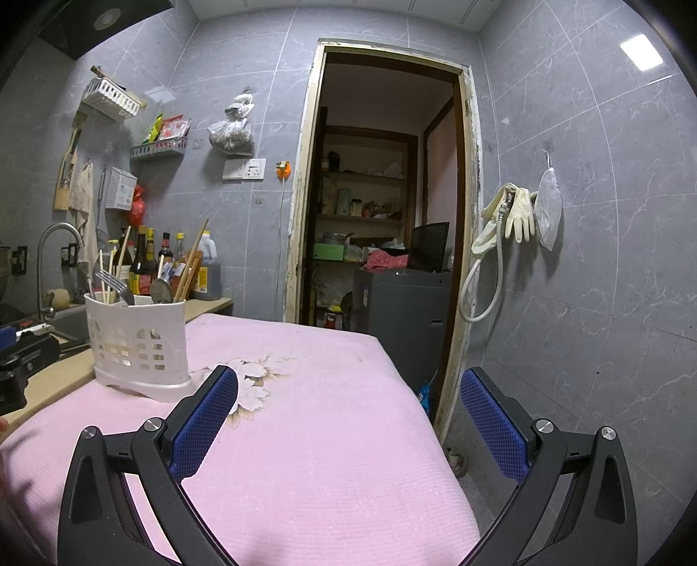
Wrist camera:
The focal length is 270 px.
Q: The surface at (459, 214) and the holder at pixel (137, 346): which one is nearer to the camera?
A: holder at pixel (137, 346)
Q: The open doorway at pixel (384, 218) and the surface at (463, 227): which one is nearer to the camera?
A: surface at (463, 227)
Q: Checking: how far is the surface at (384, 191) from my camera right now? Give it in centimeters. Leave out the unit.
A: 223
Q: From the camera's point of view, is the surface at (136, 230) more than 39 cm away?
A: yes
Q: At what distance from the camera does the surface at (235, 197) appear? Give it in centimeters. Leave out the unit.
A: 92
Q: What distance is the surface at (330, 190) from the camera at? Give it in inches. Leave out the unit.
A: 86
